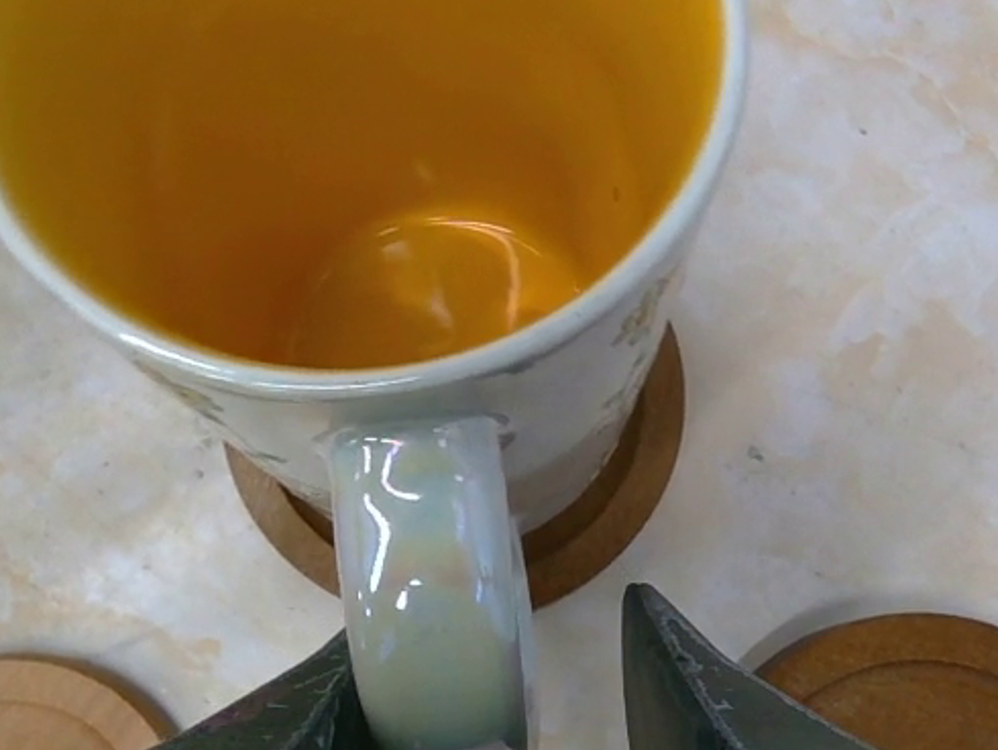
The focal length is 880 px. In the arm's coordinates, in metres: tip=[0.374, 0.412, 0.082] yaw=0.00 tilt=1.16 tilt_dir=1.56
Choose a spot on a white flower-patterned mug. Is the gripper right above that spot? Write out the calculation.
White flower-patterned mug: pixel (440, 447)
Where the gripper would land: (523, 604)
Gap right in the picture ≈ -0.009 m
Gap up in the picture ≈ 0.006 m
Picture right, in the arm's axes = (cos(yaw), sin(yaw)) = (cos(0.00), sin(0.00)) = (1.000, 0.000)
Picture up, in the arm's axes = (-sin(yaw), cos(yaw)) = (0.000, 1.000)
Move = gap right × picture right + gap up × picture up = -0.009 × (1.000, 0.000) + 0.006 × (0.000, 1.000) = (-0.009, 0.006) m
Target = tip + move = (0.374, 0.412) + (-0.009, 0.006) = (0.365, 0.418) m
Distance to move = √((-0.009)² + 0.006²) = 0.011 m
Lined up (within 0.02 m)? 0.011 < 0.02, so yes
